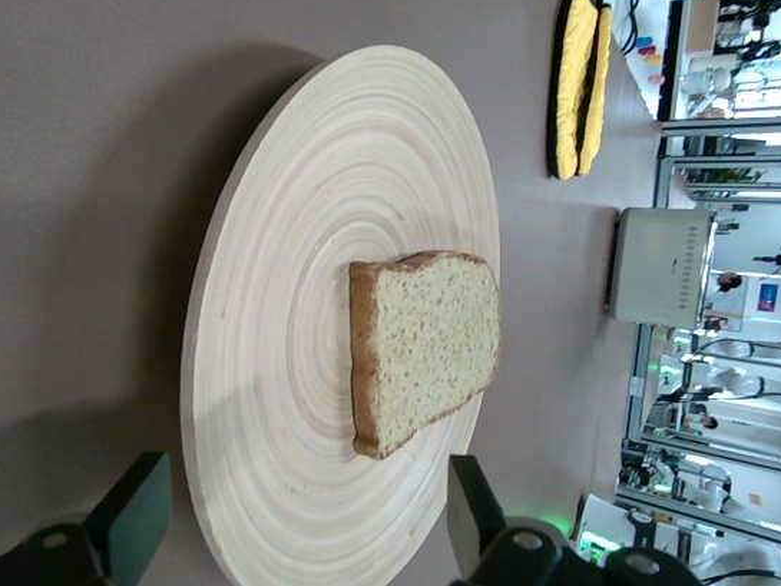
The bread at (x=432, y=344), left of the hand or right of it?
Right
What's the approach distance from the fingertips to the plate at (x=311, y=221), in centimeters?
Approx. 12.0 centimeters
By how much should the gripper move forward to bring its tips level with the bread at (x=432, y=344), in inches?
Approx. 7.8 inches
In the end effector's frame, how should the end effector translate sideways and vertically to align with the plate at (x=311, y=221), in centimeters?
Left 0.5 centimeters, then up 8.3 centimeters
